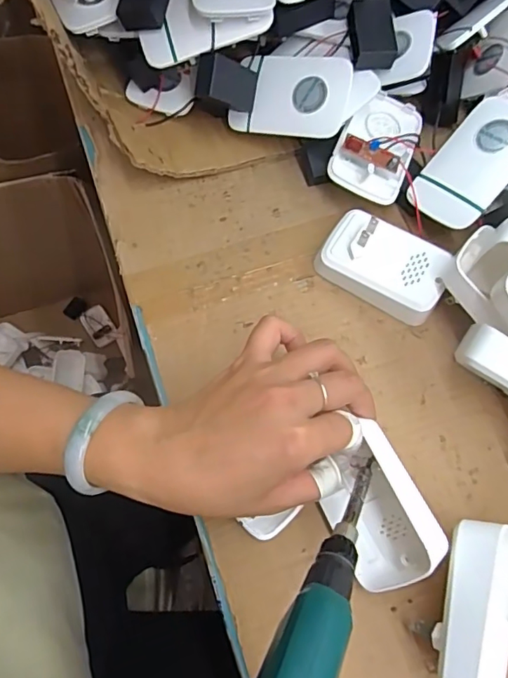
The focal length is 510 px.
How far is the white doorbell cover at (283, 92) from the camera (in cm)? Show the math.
Opposite edges: (228, 111), (345, 110)
True size ≈ 8.9 cm
Size in pixels = √((345 − 228)² + (111 − 110)²) = 117 px
Distance from the camera = focal length × true size / size in pixels = 510 × 8.9 / 117 = 38.8 cm
